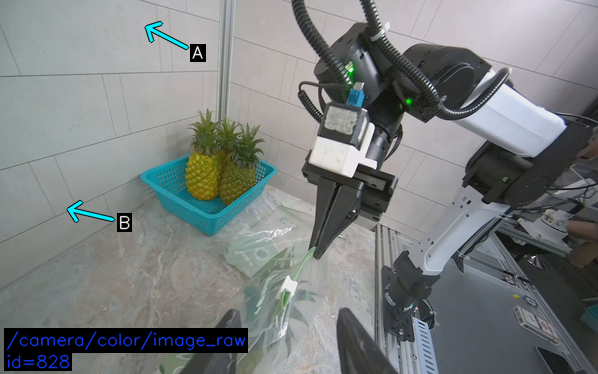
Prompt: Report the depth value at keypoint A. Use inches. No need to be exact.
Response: Roughly 18 inches.

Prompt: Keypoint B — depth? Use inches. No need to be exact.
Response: Roughly 18 inches.

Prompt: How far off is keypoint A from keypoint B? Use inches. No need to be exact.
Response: Roughly 16 inches.

